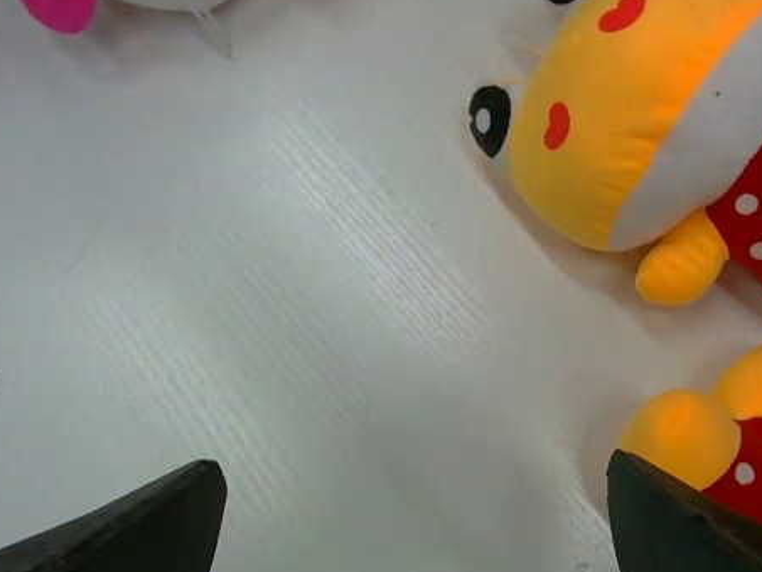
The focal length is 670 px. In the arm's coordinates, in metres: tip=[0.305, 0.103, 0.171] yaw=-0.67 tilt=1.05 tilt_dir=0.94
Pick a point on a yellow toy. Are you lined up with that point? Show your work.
Yellow toy: at (678, 124)
Spot straight below the gripper: (450, 489)
Gap right in the picture ≈ 0.082 m
Gap up in the picture ≈ 0.114 m
Picture right, in the arm's axes = (cos(yaw), sin(yaw)) = (cos(-0.67), sin(-0.67)) = (0.784, -0.621)
Picture up, in the arm's axes = (-sin(yaw), cos(yaw)) = (0.621, 0.784)
Move = gap right × picture right + gap up × picture up = 0.082 × (0.784, -0.621) + 0.114 × (0.621, 0.784) = (0.135, 0.038) m
New position = tip + move = (0.305, 0.103) + (0.135, 0.038) = (0.440, 0.141) m
Length of the move = √(0.135² + 0.038²) = 0.140 m
Lined up (within 0.02 m)? 0.140 ≥ 0.02, so no
